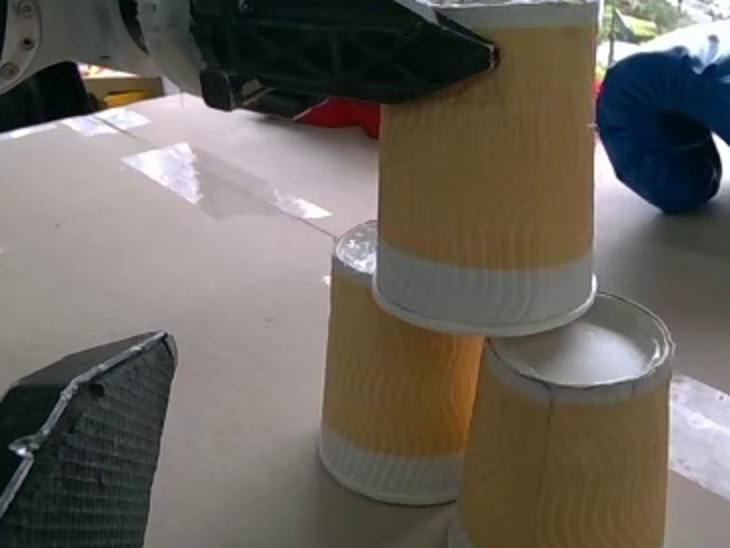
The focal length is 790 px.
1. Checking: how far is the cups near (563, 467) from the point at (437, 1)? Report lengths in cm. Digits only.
13.2
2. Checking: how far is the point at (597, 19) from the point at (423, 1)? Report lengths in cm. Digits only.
4.7
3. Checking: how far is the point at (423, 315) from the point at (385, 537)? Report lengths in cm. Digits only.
8.3
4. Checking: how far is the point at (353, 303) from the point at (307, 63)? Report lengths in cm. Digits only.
8.6
